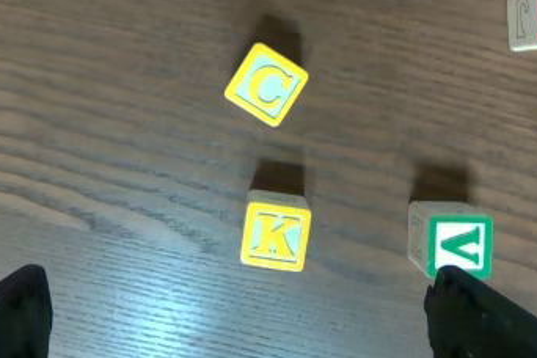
So how far away from us is the yellow cube at (270, 77) in this picture? Use centimetres. -> 23.6
narrower than 4 cm, the yellow cube at (270, 77)? -> Yes
